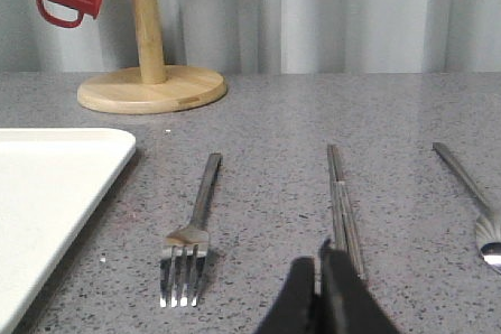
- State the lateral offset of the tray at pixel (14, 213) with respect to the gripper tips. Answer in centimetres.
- About 19.0 cm left, I think.
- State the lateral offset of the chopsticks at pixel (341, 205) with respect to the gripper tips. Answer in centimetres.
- About 1.5 cm right, I think.
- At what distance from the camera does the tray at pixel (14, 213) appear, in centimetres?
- Its depth is about 34.8 cm.
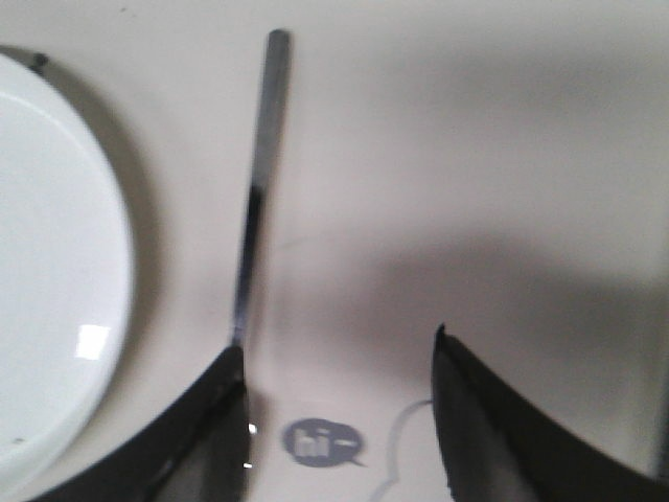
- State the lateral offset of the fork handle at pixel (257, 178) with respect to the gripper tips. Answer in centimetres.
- About 3.1 cm left, I think.
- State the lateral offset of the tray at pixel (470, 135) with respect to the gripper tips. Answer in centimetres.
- About 4.7 cm right, I think.
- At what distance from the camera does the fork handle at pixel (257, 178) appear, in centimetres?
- Its depth is about 19.3 cm.
